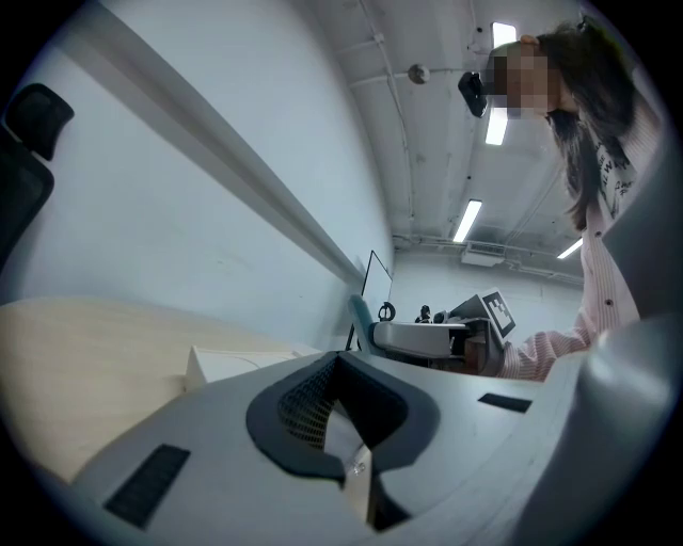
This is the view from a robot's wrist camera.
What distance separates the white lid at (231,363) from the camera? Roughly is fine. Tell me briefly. The white lid at (231,363) appears at a camera distance of 0.22m.
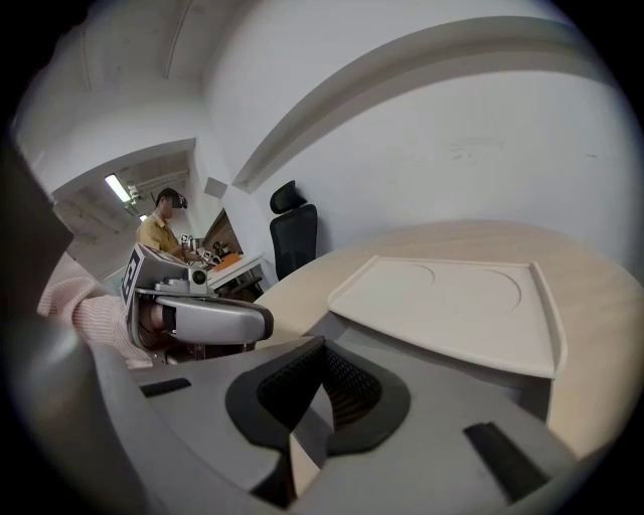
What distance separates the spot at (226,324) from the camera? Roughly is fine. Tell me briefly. The spot at (226,324) appears at a camera distance of 0.10m.
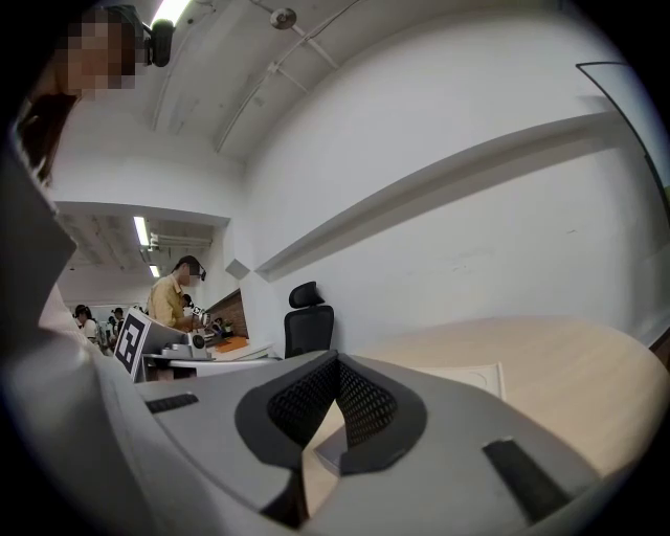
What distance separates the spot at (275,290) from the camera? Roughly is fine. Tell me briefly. The spot at (275,290) appears at a camera distance of 1.52m.
